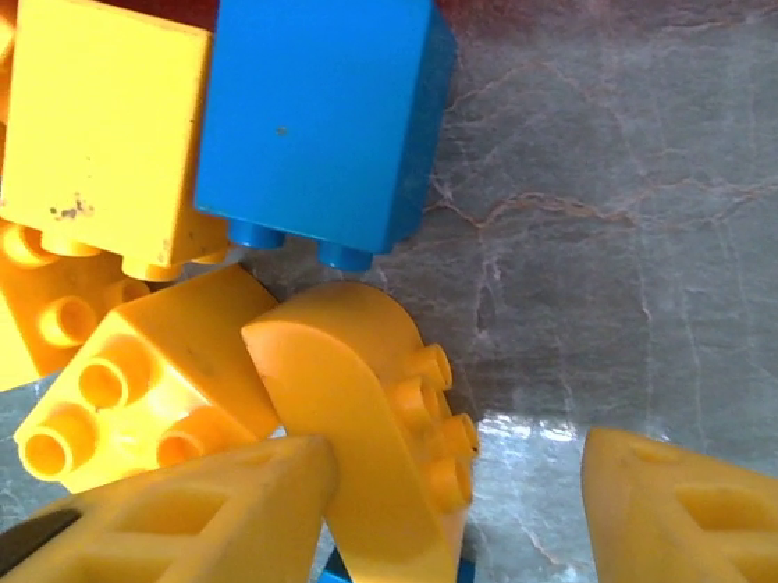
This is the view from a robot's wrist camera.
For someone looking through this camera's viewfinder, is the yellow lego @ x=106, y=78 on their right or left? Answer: left
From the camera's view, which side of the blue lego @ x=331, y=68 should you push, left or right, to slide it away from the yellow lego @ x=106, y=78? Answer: left
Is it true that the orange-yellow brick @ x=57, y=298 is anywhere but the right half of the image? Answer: yes
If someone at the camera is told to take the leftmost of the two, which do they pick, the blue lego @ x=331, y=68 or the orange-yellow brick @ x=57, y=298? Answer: the orange-yellow brick
